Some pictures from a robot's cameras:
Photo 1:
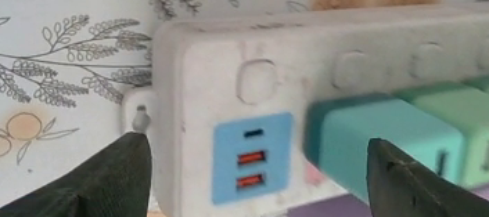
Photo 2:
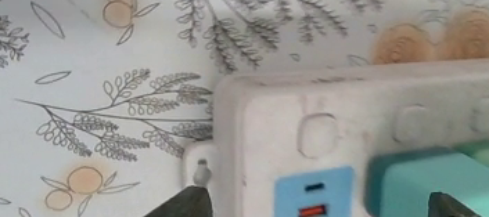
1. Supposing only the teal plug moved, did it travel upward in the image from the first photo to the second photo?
No.
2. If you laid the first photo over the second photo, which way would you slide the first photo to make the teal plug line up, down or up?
Down.
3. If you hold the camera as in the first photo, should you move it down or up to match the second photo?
Up.
